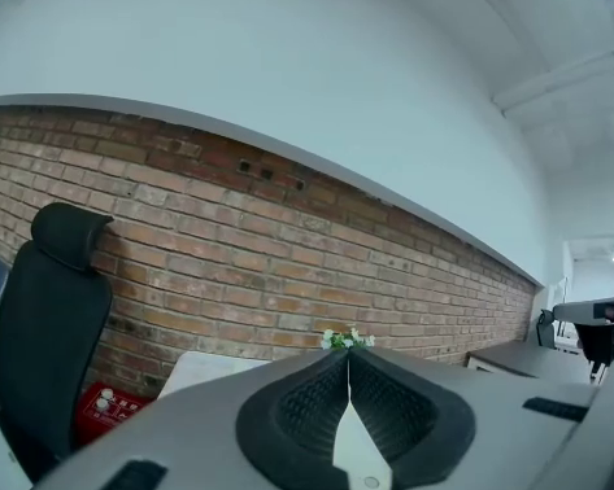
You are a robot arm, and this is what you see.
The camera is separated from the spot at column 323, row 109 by 557 millimetres.
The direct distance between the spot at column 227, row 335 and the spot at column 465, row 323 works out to 1286 millimetres.
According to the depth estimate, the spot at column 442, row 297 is 860 millimetres from the camera.
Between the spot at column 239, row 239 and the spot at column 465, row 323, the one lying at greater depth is the spot at column 465, row 323.
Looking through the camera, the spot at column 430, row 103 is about 717 millimetres away.
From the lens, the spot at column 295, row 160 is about 611 millimetres away.
